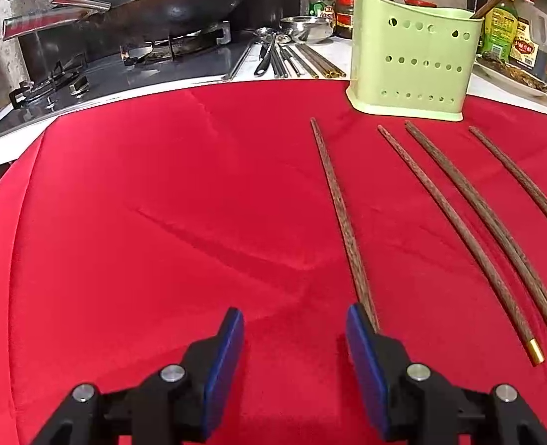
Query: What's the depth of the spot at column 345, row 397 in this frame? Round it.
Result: about 12 cm
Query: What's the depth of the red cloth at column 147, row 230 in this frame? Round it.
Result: about 20 cm
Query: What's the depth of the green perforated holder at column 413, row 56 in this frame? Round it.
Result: about 26 cm
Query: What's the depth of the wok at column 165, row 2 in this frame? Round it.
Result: about 38 cm
